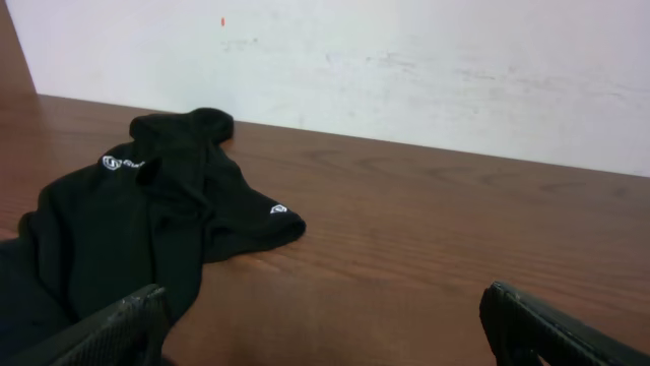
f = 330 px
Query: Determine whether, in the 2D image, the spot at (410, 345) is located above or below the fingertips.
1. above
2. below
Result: 2
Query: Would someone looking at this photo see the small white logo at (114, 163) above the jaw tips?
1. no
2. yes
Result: 2
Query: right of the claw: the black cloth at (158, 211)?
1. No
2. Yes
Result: 1
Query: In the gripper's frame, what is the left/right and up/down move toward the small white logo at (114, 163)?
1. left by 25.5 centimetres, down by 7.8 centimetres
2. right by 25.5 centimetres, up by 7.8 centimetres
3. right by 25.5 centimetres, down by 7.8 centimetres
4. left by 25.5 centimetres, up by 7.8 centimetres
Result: 1
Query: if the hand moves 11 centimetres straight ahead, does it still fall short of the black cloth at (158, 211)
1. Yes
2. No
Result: 1
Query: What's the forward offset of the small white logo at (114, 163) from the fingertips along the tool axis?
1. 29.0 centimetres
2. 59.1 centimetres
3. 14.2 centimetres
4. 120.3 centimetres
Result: 1
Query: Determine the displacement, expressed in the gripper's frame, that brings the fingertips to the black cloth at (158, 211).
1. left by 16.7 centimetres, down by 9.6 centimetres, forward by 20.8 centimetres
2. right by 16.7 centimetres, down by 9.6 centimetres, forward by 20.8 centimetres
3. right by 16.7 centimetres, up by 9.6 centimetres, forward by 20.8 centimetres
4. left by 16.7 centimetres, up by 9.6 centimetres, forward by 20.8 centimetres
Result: 1
